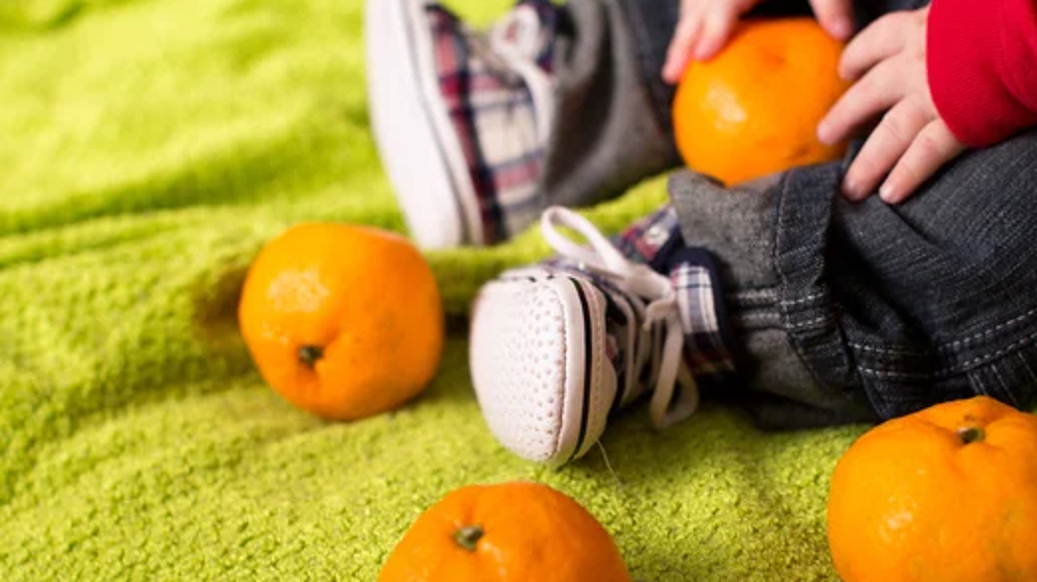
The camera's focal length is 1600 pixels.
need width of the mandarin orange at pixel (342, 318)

The breadth of the mandarin orange at pixel (342, 318) is about 0.066 m.

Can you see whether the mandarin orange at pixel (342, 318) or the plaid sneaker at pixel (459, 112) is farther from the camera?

From the camera's viewpoint, the farther of the mandarin orange at pixel (342, 318) and the plaid sneaker at pixel (459, 112) is the plaid sneaker.

